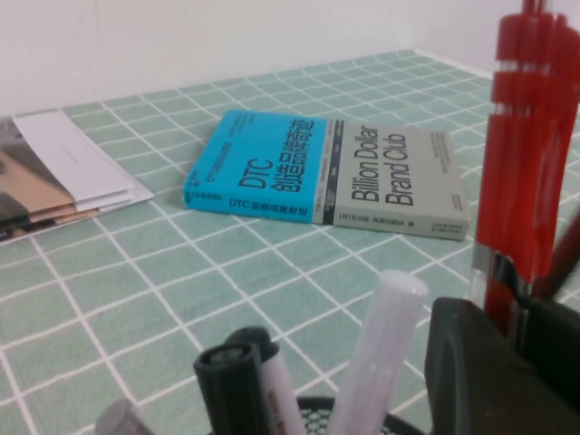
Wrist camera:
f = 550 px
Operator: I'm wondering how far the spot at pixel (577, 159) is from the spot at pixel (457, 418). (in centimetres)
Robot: 60.5 cm
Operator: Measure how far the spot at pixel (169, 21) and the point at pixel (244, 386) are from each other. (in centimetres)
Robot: 59.6 cm
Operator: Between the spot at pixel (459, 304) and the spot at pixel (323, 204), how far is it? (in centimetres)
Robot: 33.0 cm
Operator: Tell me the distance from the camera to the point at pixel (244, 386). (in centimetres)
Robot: 15.7 cm
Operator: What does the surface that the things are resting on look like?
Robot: It is a pale green surface marked with light grid lines, like tiles.
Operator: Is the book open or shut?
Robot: The book is shut and lying flat.
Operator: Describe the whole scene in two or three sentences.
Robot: A blue and grey book with English and Chinese text on its cover lies on a pale green tiled surface, with some papers off to the left. In the foreground is a blurry cluster of pens or markers with black, white and pinkish parts. A red object stands up at the right, beside dark shapes at the bottom corner.
